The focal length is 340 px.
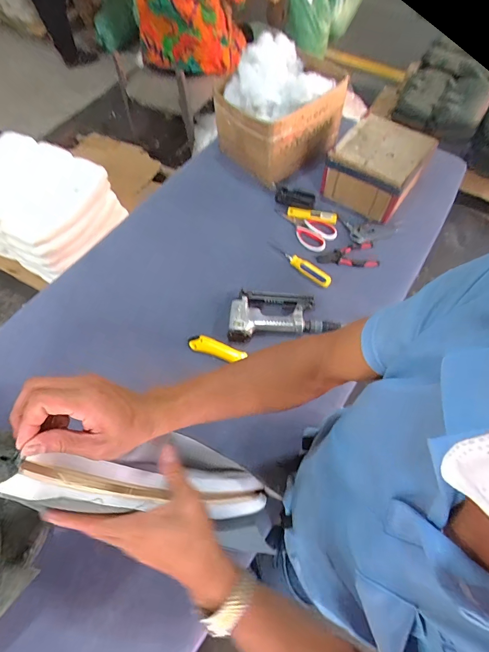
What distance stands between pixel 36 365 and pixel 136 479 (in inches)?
21.04

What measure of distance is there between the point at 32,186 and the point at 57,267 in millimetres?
381

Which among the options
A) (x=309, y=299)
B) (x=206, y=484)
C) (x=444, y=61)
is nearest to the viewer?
(x=206, y=484)

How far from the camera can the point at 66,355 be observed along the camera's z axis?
30.85 inches

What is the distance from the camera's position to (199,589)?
333 millimetres

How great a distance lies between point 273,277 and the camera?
889mm

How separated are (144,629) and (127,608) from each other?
0.141 feet

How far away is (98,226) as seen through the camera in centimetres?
155.0

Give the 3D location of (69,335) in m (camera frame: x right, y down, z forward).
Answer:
(-0.408, 0.021, 0.789)

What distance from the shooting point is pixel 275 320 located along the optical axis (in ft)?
2.554

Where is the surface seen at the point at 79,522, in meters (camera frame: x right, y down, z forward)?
(-0.155, 0.184, 0.319)

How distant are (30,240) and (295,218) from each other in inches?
44.65

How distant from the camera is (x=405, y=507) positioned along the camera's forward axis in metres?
0.249

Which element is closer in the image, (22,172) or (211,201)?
(211,201)

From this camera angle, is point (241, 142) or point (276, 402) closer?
point (276, 402)

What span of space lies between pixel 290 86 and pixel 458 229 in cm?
116.5

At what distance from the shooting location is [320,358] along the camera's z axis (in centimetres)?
40.5

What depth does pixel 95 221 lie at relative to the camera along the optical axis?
1.523 meters

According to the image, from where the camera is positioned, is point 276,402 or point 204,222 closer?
point 276,402

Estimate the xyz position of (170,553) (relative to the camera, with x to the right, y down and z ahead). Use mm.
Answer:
(-72, 221, 330)

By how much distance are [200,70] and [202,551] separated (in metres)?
2.317

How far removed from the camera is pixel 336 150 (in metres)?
0.862

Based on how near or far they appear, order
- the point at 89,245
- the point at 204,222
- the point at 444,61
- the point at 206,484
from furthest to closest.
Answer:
the point at 444,61 → the point at 89,245 → the point at 204,222 → the point at 206,484
